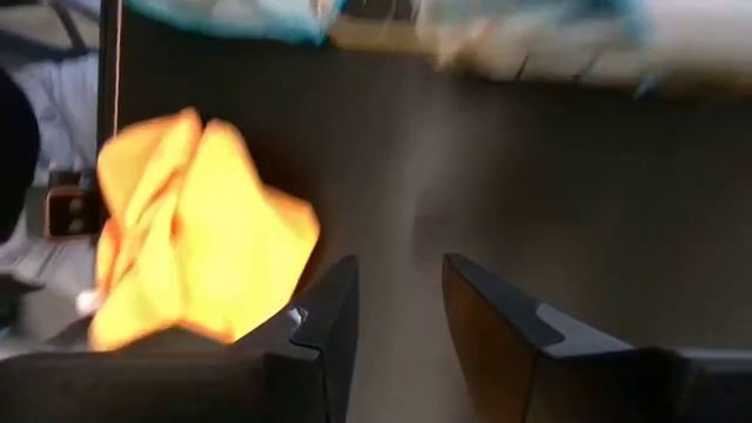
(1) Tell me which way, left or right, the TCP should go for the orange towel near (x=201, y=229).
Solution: left
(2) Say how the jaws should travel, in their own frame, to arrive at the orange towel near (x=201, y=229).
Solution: 131 mm left, 49 mm down and 148 mm forward
